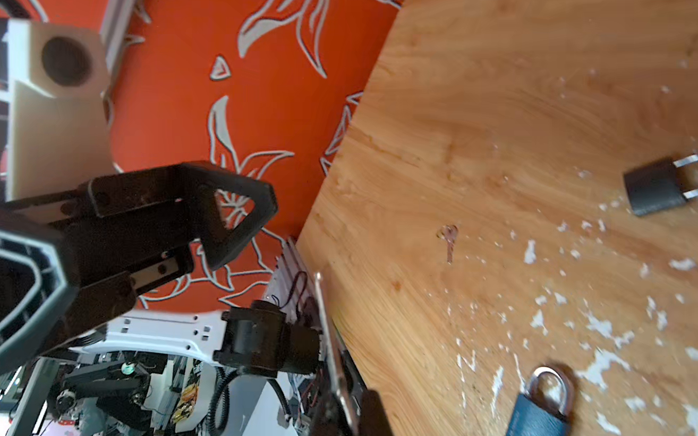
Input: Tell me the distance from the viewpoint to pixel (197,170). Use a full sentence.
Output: Seen from the camera, pixel (197,170) lies at a depth of 21.0 cm.
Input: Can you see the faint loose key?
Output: Yes
